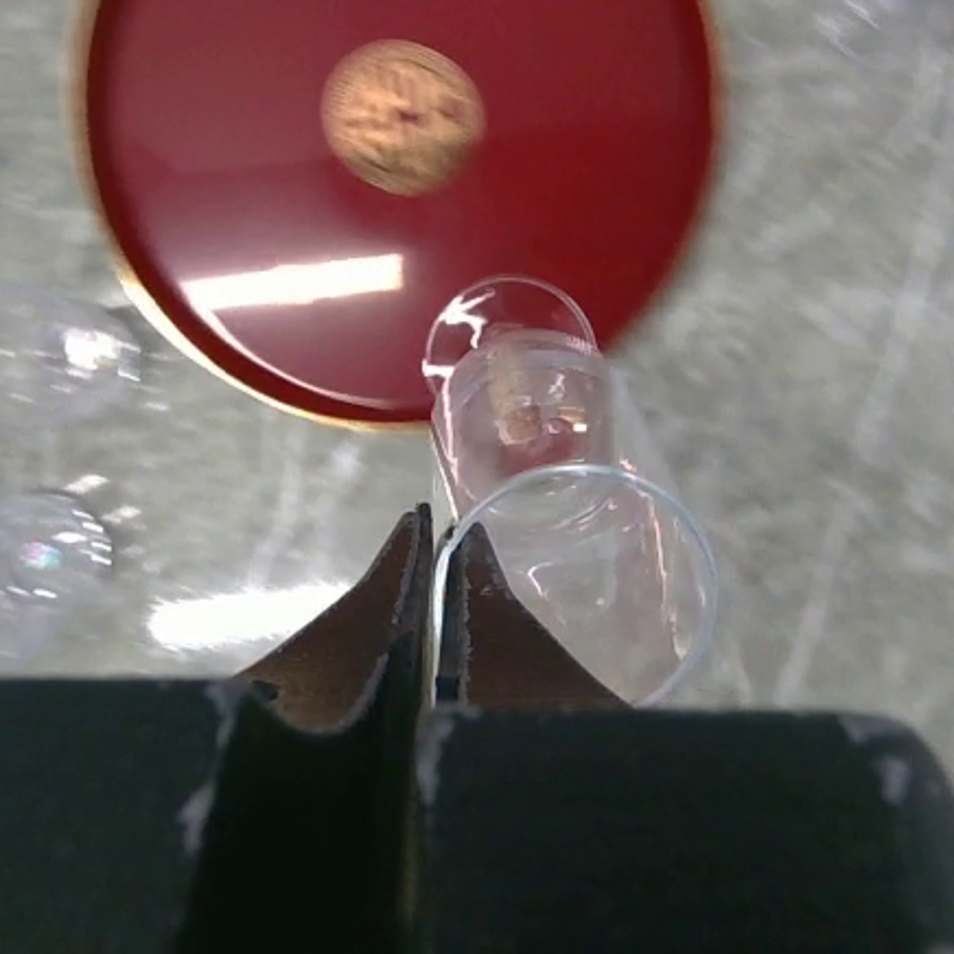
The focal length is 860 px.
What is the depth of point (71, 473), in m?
0.433
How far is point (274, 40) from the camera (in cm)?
41.0
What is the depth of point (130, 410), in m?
0.431
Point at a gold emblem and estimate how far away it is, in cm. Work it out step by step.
Location: (403, 110)
Endpoints: (328, 80), (469, 151)
Apparent size = sqrt((469 - 328)^2 + (151 - 80)^2) = 158 px
True size: about 7.6 cm
Distance from the camera = focal length * true size / apparent size = 860 * 7.6 / 158 = 41.4 cm
